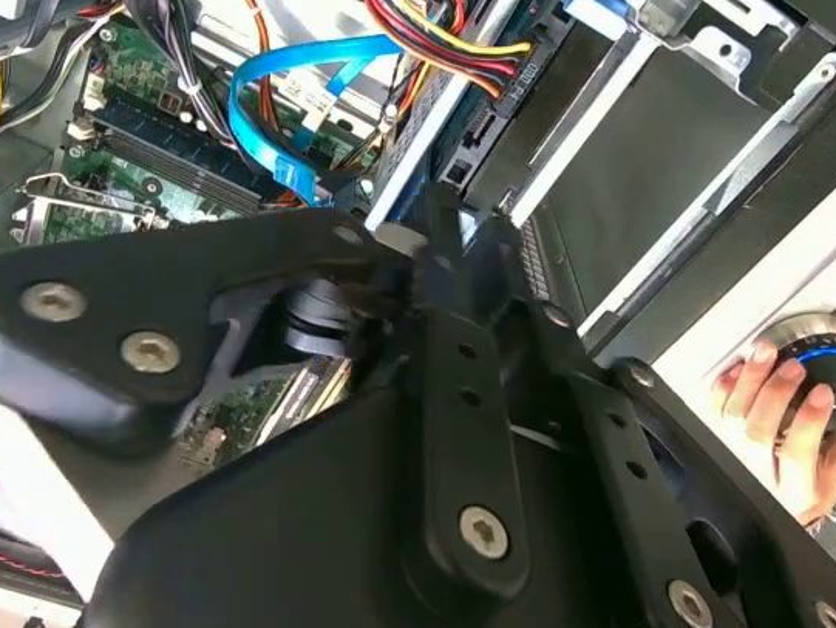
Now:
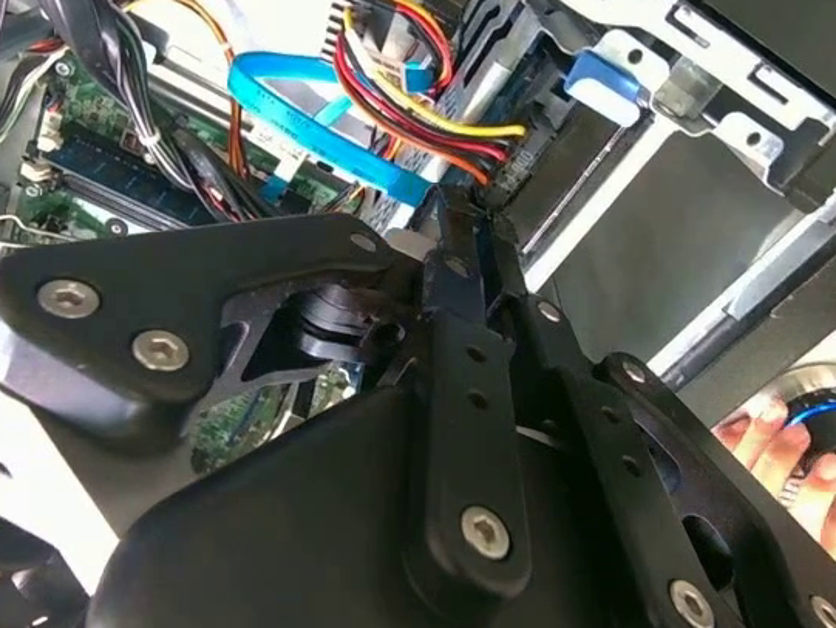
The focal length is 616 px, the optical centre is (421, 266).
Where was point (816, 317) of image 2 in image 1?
[784, 207]
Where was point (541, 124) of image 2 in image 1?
[545, 40]
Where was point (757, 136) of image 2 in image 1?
[728, 48]
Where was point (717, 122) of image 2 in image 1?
[694, 37]
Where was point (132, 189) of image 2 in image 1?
[169, 145]
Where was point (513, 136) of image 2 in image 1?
[521, 52]
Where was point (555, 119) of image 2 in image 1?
[556, 38]
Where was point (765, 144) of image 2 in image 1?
[735, 55]
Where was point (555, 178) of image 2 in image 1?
[557, 93]
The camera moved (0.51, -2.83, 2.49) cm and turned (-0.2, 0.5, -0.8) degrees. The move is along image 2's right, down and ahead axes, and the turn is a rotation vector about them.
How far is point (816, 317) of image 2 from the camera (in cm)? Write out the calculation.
In image 1: (784, 207)
Lens distortion: small
With the camera's turn undone = (784, 207) rotated by (0.2, -0.5, 0.8) degrees = (778, 210)
Disparity in y = 210 − 317 = -107 px
Pixels from centre = 210 − 266 = -56 px
Depth = (focal length × move down − pixels from centre × move ahead) / disparity = (616 × (-2.83) − (-56) × 2.49) / (-107) = (-1743.28 − (-139.44)) / (-107) = -1603.84 / (-107) = 15.0 cm
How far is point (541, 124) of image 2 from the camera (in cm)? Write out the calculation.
In image 1: (545, 40)
Lens distortion: small
With the camera's turn undone = (545, 40) rotated by (0.2, -0.5, 0.8) degrees = (543, 40)
Disparity in y = 40 − 124 = -84 px
Pixels from centre = 40 − 266 = -226 px
Depth = (focal length × move down − pixels from centre × move ahead) / disparity = (616 × (-2.83) − (-226) × 2.49) / (-84) = (-1743.28 − (-562.74)) / (-84) = -1180.54 / (-84) = 14.1 cm
